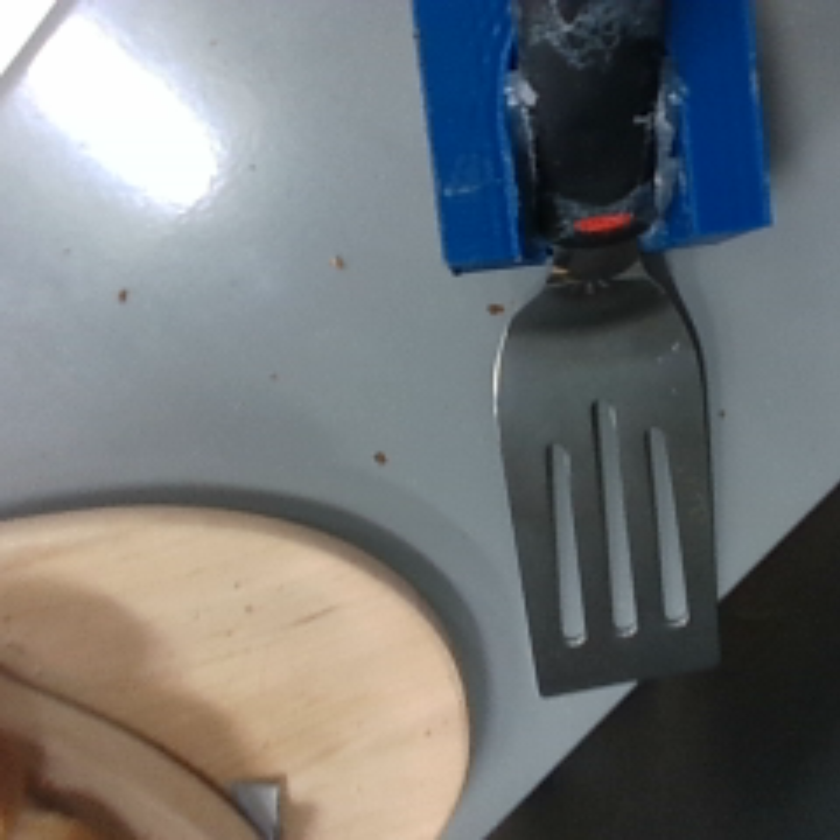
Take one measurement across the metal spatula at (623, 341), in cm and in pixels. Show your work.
True span ≈ 3.7 cm
Edges: (504, 348), (693, 337)
Apparent span = √((693 − 504)² + (348 − 337)²) = 189 px
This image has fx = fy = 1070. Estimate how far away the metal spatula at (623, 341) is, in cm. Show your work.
Depth = focal length × true span / apparent span = 1070 × 3.7 / 189 = 20.9 cm
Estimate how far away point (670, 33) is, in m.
0.157
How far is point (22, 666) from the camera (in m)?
0.205
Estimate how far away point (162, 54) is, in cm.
18.9
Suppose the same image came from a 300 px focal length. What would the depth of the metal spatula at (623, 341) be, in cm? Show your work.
Depth = focal length × true span / apparent span = 300 × 3.7 / 189 = 5.9 cm
